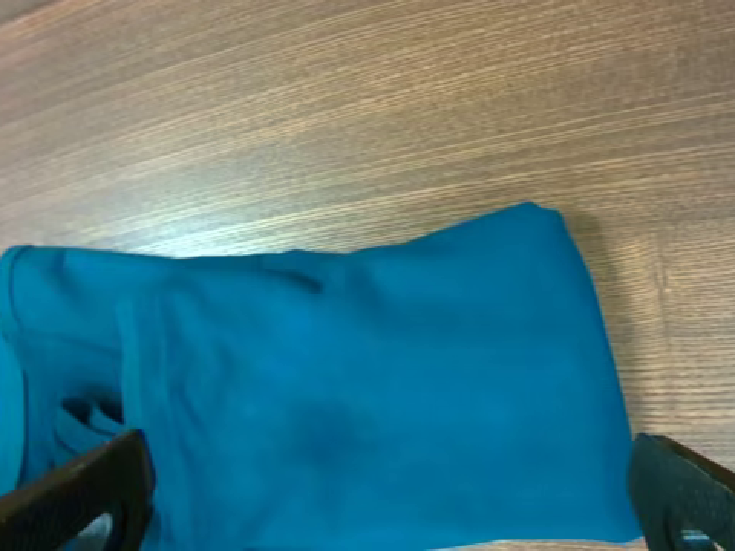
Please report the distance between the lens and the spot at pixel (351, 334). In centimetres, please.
Approximately 28.7cm.

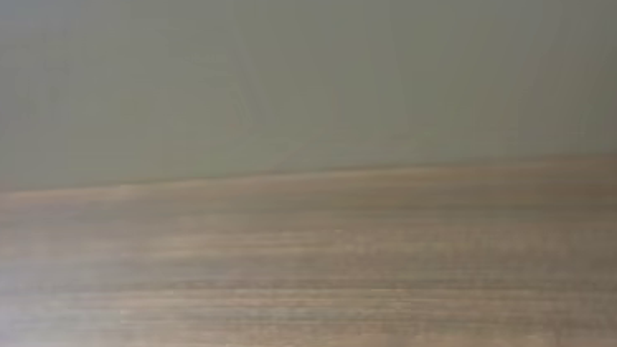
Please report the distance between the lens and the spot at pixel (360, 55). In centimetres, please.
Approximately 56.8cm.

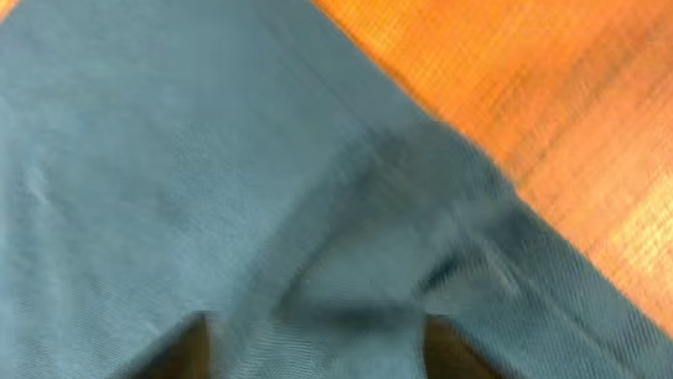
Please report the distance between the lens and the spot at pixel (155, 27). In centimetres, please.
Approximately 16.1cm.

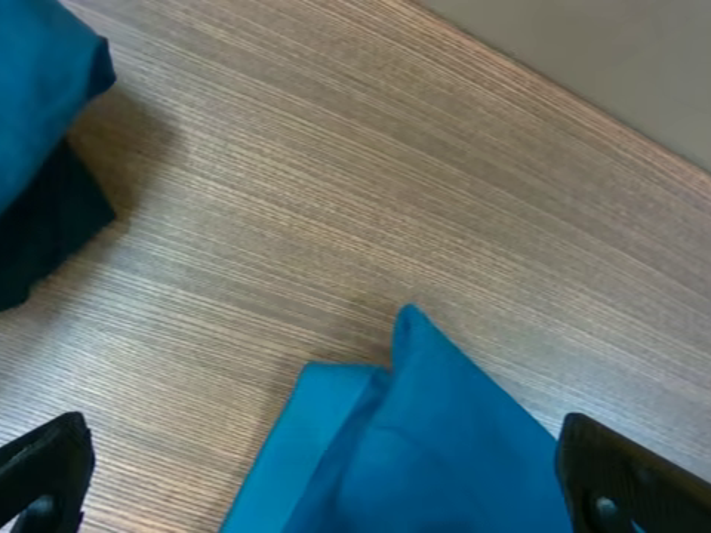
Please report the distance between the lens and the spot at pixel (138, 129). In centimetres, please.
Approximately 27.9cm.

